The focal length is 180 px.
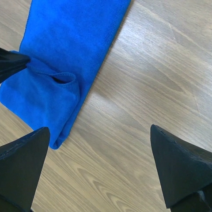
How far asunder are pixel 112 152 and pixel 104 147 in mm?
15

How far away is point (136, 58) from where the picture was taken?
0.759 ft

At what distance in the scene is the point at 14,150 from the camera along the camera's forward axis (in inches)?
3.66

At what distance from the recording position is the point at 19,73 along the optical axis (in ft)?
0.975

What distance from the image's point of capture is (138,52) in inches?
8.98

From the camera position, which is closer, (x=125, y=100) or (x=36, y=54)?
(x=125, y=100)

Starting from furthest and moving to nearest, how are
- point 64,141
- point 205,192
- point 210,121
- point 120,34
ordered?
point 64,141
point 120,34
point 210,121
point 205,192

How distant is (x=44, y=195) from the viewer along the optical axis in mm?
363

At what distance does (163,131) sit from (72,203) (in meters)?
0.290

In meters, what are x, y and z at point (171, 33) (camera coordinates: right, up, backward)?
(0.079, 0.087, -0.208)

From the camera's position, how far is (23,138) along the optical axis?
0.368 ft

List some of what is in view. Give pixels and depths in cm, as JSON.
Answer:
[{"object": "blue towel", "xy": [74, 40], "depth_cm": 25.5}]

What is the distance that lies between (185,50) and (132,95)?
0.279ft

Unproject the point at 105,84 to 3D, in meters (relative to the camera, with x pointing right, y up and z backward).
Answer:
(-0.001, 0.032, -0.256)

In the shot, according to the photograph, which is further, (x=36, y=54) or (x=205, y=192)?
(x=36, y=54)

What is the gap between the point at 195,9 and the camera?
0.194 meters

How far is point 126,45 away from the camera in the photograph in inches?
9.15

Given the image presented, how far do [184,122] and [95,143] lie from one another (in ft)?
0.454
